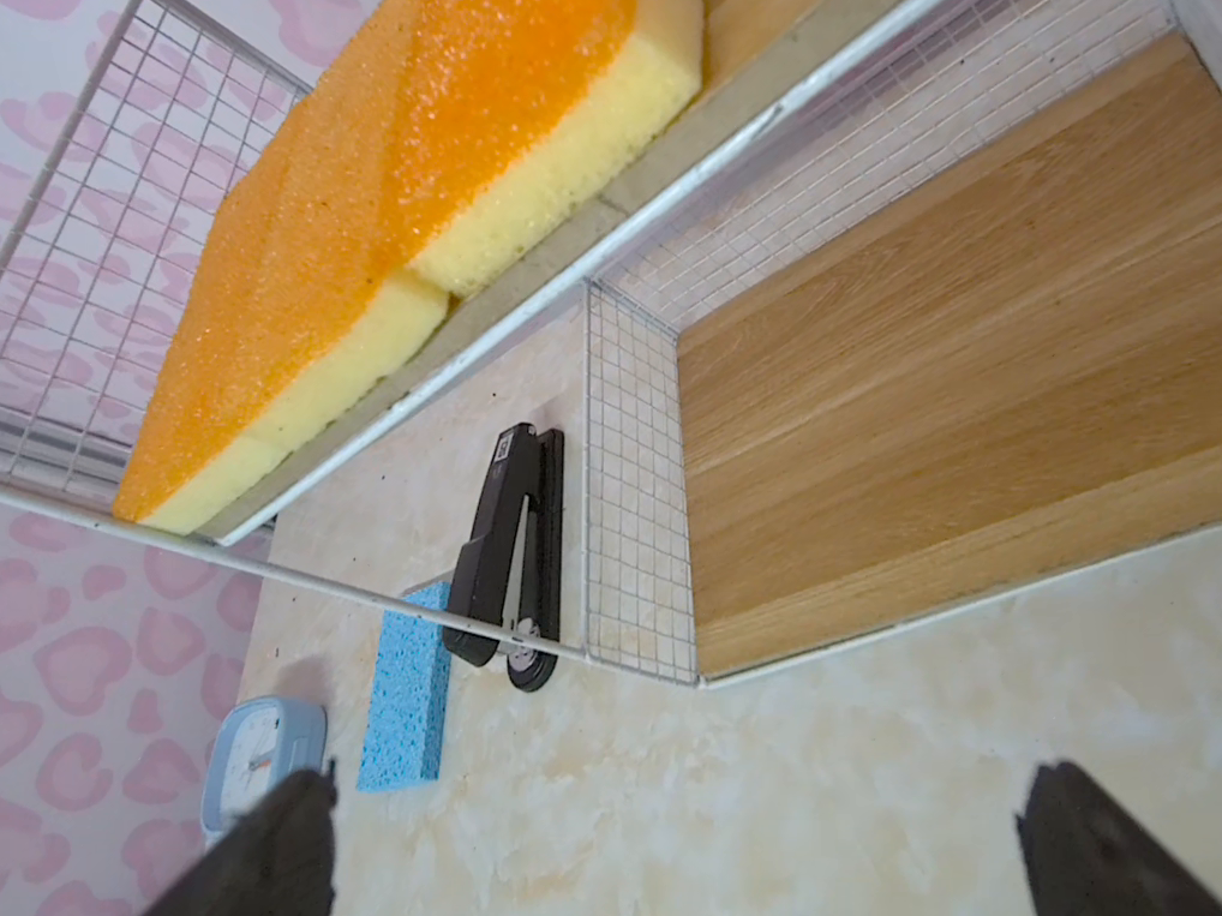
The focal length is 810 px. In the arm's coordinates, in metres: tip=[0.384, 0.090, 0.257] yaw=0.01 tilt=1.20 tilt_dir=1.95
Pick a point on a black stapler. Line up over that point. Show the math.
Black stapler: pixel (509, 562)
Spot straight below the gripper: (1220, 876)
Gap right in the image ≈ -0.320 m
Gap up in the image ≈ 0.162 m
Image right, in the arm's axes = (cos(yaw), sin(yaw)) = (cos(0.01), sin(0.01)) = (1.000, 0.010)
Image up, in the arm's axes = (-sin(yaw), cos(yaw)) = (-0.010, 1.000)
Move = gap right · image right + gap up · image up = -0.320 · (1.000, 0.010) + 0.162 · (-0.010, 1.000) = (-0.322, 0.159) m
New position = tip + move = (0.384, 0.090) + (-0.322, 0.159) = (0.062, 0.249) m
Length of the move = √((-0.322)² + 0.159²) = 0.359 m
Lined up already (within 0.02 m)? 0.359 ≥ 0.02, so no
